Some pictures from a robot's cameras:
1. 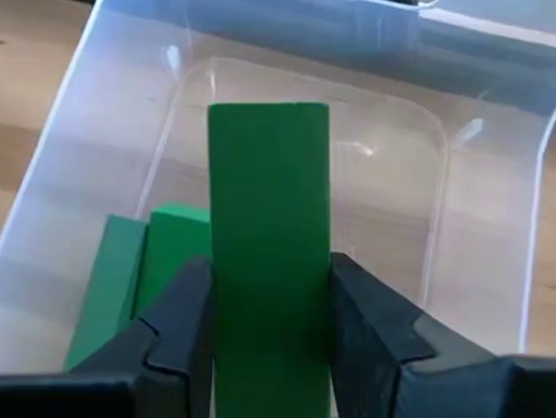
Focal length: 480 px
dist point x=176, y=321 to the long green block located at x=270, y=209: 1.2 in
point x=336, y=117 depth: 8.5 in
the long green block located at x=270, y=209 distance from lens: 3.6 in
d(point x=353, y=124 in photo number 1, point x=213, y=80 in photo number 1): 2.6 in
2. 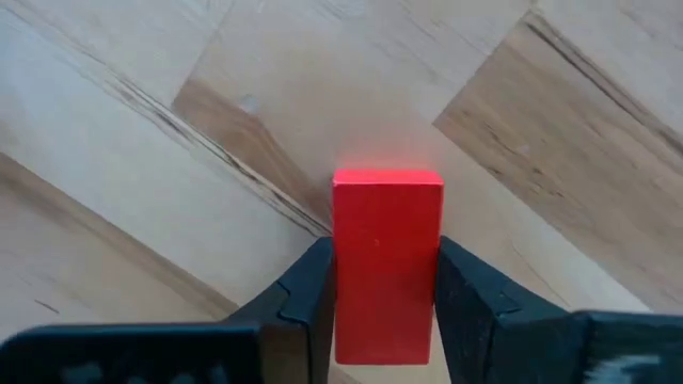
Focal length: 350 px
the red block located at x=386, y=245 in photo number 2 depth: 3.6 in
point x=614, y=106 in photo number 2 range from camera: 3.5 in
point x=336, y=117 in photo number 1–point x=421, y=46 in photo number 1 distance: 1.7 in
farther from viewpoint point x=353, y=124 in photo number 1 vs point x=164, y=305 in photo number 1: point x=353, y=124 in photo number 1
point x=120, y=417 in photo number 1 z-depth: 1.4 in
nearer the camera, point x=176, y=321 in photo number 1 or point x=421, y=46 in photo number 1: point x=176, y=321 in photo number 1
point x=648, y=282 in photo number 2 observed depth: 4.1 in
